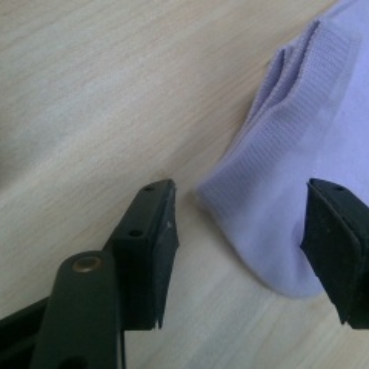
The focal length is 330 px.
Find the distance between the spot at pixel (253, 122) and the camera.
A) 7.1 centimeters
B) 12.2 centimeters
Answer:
B)
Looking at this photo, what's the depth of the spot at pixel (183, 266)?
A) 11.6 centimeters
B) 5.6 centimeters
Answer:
A)
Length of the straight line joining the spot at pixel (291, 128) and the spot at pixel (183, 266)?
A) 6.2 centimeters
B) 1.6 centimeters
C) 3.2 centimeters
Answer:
A)
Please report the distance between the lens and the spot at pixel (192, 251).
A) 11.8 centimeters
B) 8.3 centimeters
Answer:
A)
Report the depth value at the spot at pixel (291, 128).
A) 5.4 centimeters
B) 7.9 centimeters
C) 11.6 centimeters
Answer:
C)
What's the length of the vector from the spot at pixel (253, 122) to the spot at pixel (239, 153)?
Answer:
1.5 centimeters
